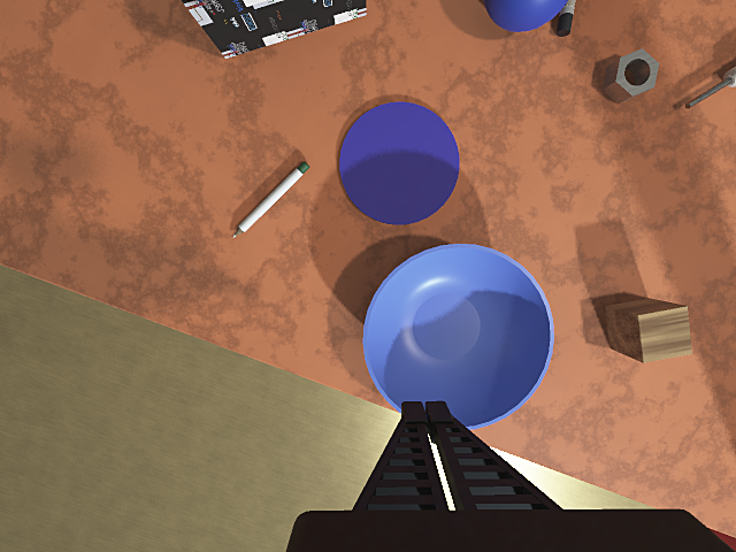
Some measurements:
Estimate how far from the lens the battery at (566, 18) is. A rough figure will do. I'd say 11 inches.
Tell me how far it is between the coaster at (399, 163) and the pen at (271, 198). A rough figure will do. I'd say 4 inches.
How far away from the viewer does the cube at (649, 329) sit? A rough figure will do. I'd say 11 inches.
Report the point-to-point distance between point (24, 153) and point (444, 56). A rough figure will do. My estimate is 15 inches.
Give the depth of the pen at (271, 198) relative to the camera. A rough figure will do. It's 12 inches away.
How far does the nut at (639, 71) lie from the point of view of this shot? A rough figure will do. Depth: 12 inches.
